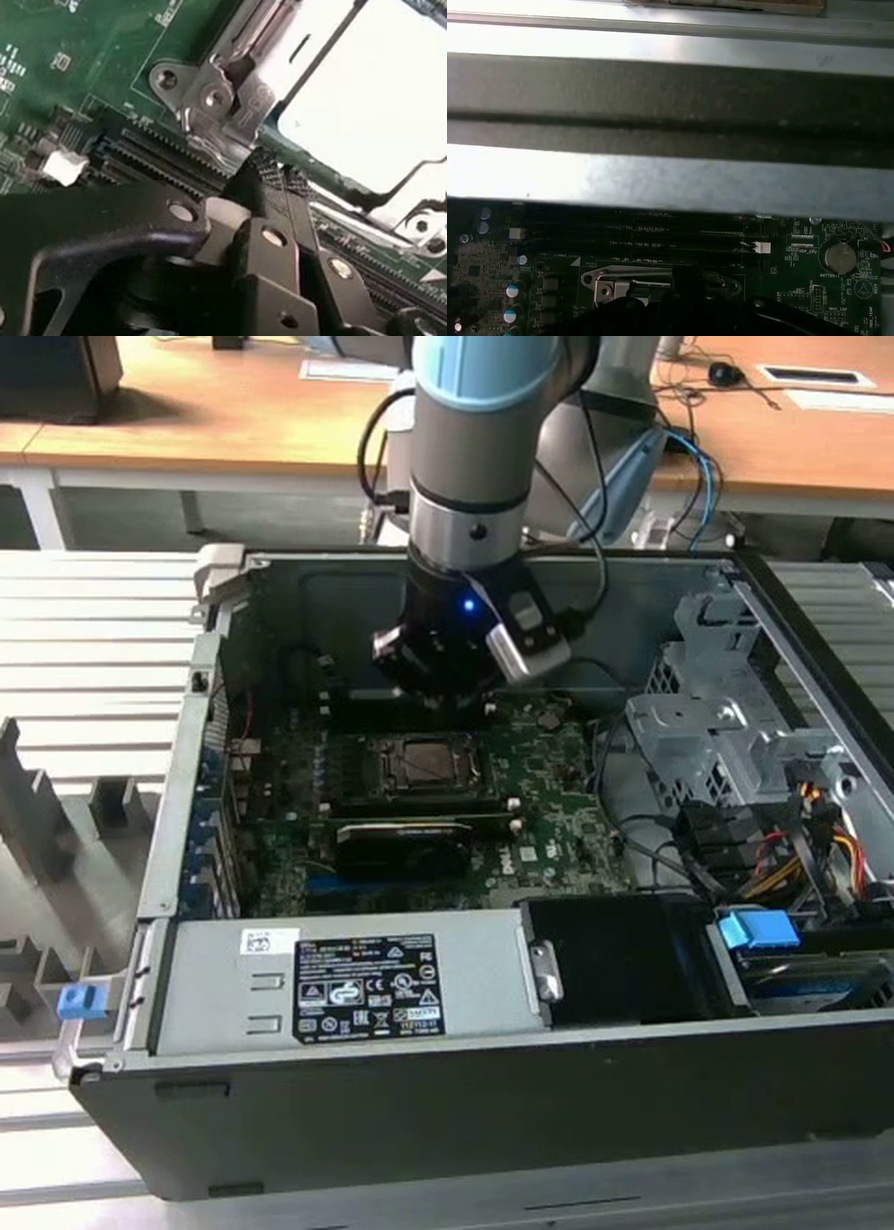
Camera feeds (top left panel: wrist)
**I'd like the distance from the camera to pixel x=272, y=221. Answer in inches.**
5.0 inches

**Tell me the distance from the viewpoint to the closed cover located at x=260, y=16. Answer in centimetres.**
14.7 centimetres

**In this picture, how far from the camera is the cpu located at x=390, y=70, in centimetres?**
15.0 centimetres

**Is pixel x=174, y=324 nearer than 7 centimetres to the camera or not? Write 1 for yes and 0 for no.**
0

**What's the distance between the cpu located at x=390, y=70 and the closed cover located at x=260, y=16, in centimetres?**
3.4 centimetres

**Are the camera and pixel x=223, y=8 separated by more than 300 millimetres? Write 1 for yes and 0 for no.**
0

